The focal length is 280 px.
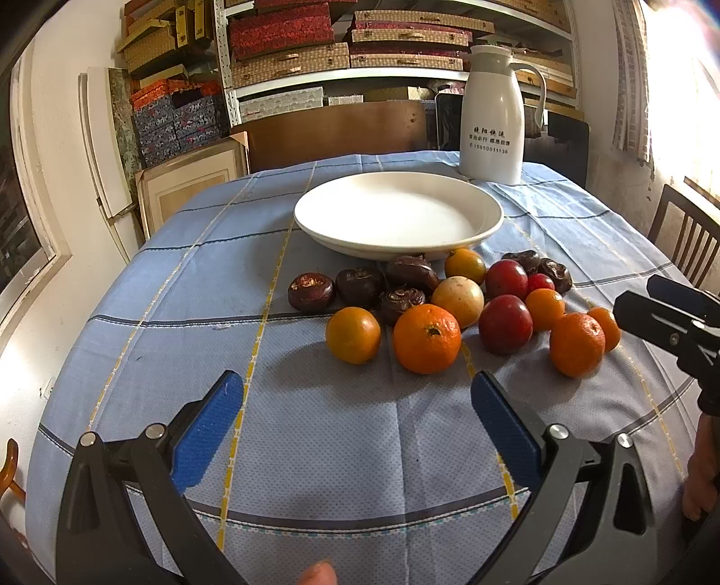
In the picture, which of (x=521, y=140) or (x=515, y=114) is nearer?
(x=515, y=114)

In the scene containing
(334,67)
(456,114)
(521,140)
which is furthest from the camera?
(456,114)

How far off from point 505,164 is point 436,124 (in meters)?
0.832

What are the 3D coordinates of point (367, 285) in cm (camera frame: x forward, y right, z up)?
(22.2, 0.9, 0.9)

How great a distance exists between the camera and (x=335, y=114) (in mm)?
1028

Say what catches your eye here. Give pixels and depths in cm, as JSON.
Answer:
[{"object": "white thermos jug", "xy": [492, 117], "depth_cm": 39.1}, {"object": "pale yellow fruit", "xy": [458, 301], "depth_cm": 18.9}, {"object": "large mandarin", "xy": [427, 338], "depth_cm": 15.6}, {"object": "blue checked tablecloth", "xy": [180, 315], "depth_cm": 24.3}, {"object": "yellow-orange fruit", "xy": [353, 335], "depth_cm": 17.0}, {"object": "empty white plate", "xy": [315, 216], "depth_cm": 33.6}]

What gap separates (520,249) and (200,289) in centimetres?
37.0

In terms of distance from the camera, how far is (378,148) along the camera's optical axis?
1.123m

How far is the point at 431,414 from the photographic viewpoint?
15.1 centimetres

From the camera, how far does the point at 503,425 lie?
3.01 inches

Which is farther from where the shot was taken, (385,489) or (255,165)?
(255,165)

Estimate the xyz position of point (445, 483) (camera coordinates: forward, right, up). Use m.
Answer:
(0.116, 0.047, -0.099)

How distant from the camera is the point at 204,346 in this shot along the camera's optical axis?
0.209 metres

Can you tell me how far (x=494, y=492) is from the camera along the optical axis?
0.106 m

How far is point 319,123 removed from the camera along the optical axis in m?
1.044

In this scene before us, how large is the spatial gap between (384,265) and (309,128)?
1.081 metres

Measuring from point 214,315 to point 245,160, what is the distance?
1.082 m

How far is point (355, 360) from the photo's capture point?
17.4 cm
